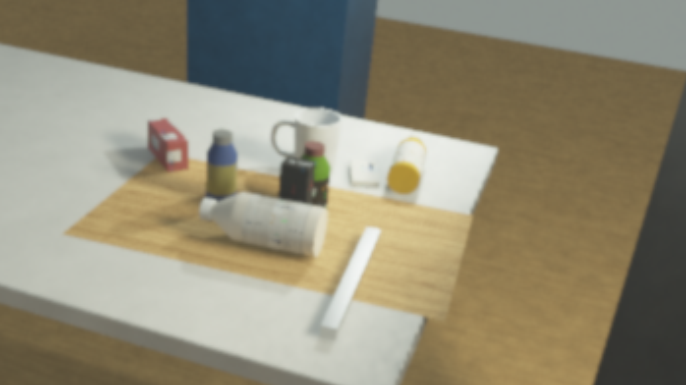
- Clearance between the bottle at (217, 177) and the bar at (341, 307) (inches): 8.3
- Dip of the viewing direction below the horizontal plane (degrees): 26
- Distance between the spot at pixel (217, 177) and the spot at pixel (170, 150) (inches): 5.1
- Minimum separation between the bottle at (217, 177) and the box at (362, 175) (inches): 7.5
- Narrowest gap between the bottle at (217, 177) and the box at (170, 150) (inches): 3.4
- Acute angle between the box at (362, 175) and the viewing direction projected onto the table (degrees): 4
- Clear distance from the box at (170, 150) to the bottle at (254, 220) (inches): 7.1
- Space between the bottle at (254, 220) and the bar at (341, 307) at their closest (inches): 2.0
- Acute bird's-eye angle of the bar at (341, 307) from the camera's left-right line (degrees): 76
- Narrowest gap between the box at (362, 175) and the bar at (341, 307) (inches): 6.4
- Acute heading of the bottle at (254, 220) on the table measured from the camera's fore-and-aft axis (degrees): 79
